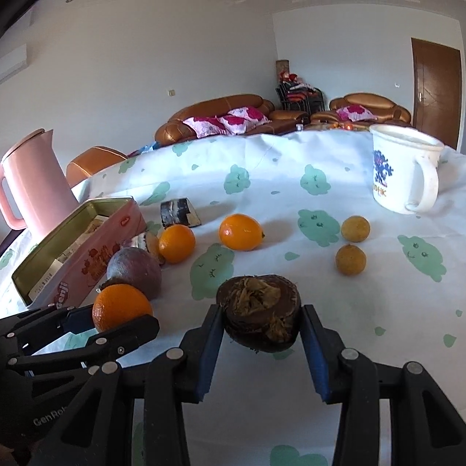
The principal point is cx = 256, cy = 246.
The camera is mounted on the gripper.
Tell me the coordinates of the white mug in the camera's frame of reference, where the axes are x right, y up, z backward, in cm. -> [15.0, 11.3, -19.0]
